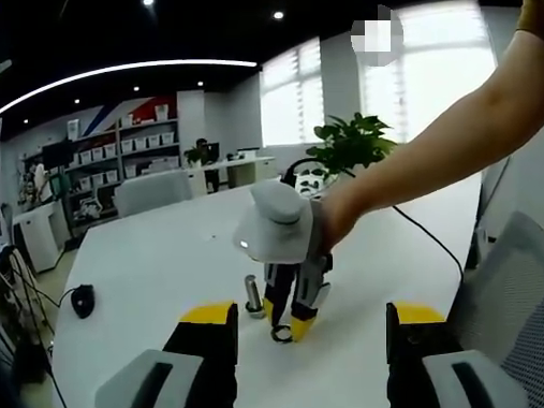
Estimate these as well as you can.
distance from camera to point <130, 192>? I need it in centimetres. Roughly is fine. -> 109 centimetres
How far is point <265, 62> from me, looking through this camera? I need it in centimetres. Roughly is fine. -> 395 centimetres
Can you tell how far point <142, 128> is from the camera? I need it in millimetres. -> 4168 millimetres
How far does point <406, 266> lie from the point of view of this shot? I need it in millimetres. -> 378 millimetres
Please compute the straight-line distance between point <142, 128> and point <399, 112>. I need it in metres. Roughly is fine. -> 4.78 metres
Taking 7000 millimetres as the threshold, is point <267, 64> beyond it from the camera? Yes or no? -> no
